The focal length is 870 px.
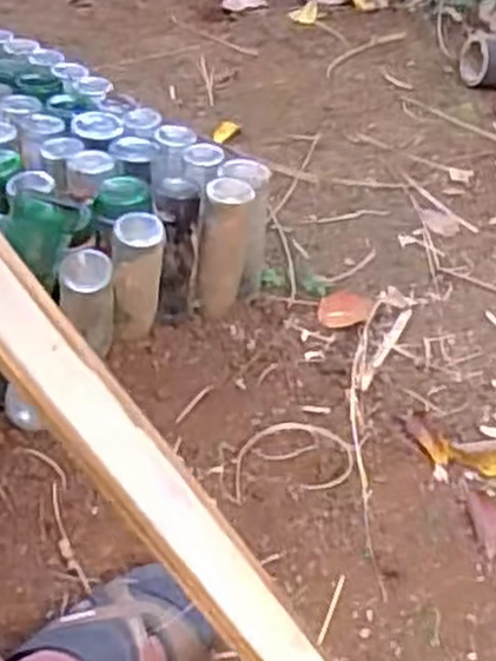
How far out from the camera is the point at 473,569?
0.908 metres

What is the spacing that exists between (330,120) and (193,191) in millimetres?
643

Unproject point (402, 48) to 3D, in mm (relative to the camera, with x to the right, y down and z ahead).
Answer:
(344, -630, 1903)

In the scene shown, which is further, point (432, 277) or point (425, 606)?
point (432, 277)

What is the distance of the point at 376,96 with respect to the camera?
66.45 inches

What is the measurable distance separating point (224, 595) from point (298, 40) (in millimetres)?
1696

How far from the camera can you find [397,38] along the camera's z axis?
1.937 metres

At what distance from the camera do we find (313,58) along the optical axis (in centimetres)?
181.4

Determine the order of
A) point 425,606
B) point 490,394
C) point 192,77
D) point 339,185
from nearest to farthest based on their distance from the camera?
1. point 425,606
2. point 490,394
3. point 339,185
4. point 192,77

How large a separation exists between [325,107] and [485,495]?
2.942ft

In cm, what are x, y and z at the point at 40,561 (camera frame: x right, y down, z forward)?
(-20.2, 22.2, 87.1)

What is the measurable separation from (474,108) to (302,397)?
88.7cm

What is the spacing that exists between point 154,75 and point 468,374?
3.176 ft

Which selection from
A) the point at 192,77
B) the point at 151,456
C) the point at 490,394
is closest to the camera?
the point at 151,456

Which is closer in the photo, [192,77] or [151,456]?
[151,456]

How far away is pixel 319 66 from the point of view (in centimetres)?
177.1

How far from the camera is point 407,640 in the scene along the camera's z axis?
85.0 cm

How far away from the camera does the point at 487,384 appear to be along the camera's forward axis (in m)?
1.101

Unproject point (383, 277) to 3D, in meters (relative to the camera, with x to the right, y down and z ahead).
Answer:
(0.195, -0.079, 1.263)

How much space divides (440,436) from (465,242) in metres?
0.418

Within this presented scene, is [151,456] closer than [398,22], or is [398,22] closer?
[151,456]

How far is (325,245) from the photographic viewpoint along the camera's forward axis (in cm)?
130.8

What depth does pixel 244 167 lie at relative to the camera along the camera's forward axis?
109.0cm
